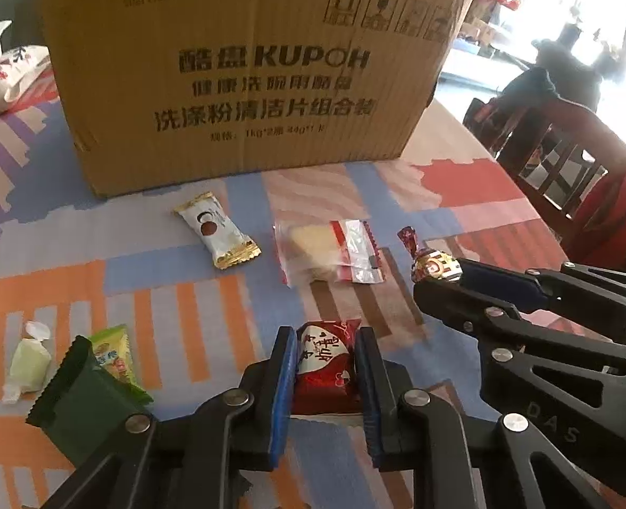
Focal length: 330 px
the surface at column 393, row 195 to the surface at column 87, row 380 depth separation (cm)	12.5
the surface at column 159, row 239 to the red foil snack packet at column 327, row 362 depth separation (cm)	6.6
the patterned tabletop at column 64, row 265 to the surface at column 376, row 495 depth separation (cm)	3.7
